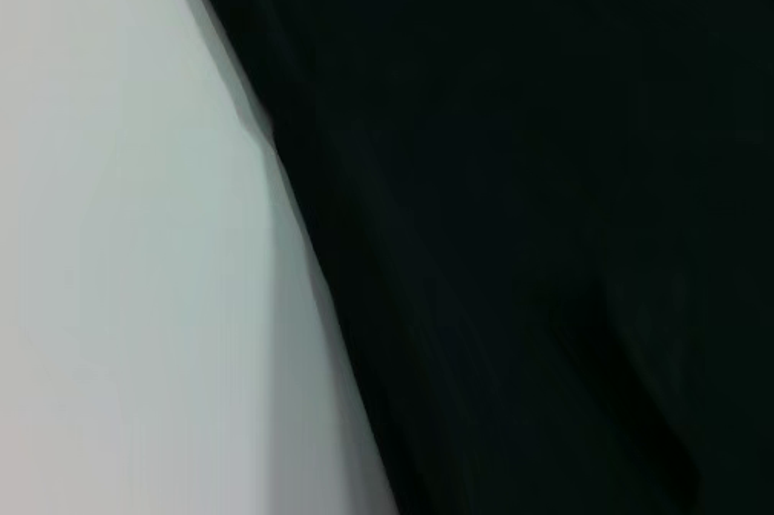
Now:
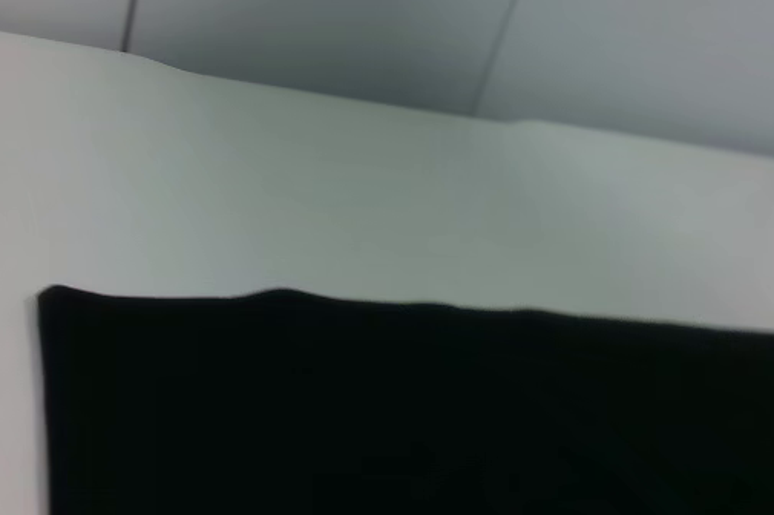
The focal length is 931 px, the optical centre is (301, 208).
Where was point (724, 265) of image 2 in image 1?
out of view
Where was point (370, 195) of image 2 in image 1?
out of view
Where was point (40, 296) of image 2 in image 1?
out of view
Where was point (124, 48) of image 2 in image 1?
out of view
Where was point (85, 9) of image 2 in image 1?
out of view
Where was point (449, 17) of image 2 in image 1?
out of view
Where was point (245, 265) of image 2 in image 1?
out of view
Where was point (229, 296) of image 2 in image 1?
out of view
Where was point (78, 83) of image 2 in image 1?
out of view
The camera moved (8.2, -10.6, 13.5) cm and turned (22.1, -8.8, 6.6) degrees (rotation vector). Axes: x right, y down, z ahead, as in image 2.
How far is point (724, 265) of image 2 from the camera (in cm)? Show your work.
In image 1: out of view, so can't triangulate
Depth by eye ≈ 68.8 cm
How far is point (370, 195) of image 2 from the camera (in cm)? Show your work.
In image 1: out of view, so can't triangulate
Depth by eye ≈ 64.0 cm
